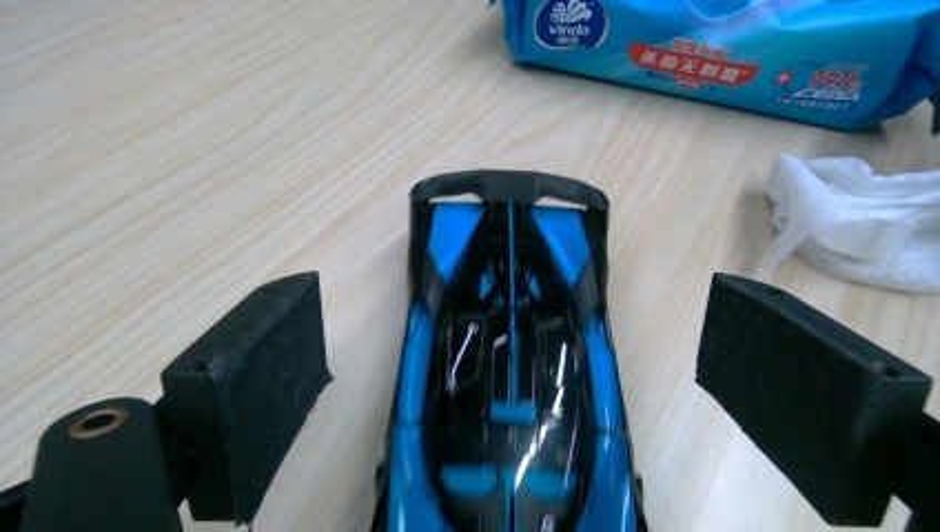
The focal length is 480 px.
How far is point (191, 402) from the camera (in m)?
0.064
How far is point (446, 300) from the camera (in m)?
0.146
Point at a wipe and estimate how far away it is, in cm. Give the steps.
Location: (856, 218)
Edges: (847, 277), (865, 165)
Size in pixels = √((865 - 847)² + (277 - 165)²) = 113 px
True size ≈ 4.3 cm
Depth = focal length × true size / size in pixels = 480 × 4.3 / 113 = 18.3 cm
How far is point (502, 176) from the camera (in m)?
0.171
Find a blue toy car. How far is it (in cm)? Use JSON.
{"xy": [506, 459], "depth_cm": 11.9}
